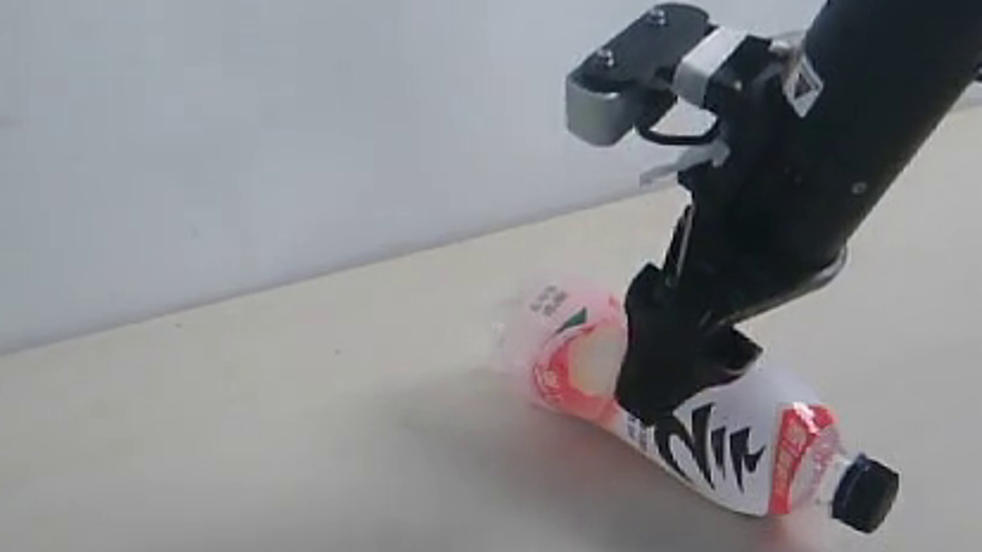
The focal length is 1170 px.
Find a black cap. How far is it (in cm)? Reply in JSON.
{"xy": [866, 488], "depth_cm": 49.8}
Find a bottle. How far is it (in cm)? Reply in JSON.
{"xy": [750, 441], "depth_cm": 50.1}
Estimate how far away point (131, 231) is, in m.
0.626
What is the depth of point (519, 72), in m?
0.694
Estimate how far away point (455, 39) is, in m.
0.660
